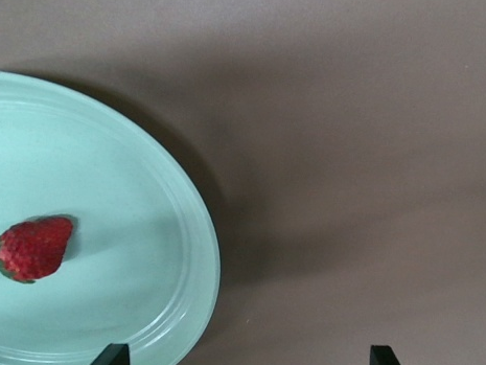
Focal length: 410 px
From the camera's view, which side of the gripper is the red strawberry @ (28, 252) not on, right or left? Right
Of the two sideways gaps around the plate @ (30, 147), is the gap to the left border the smaller one? Yes
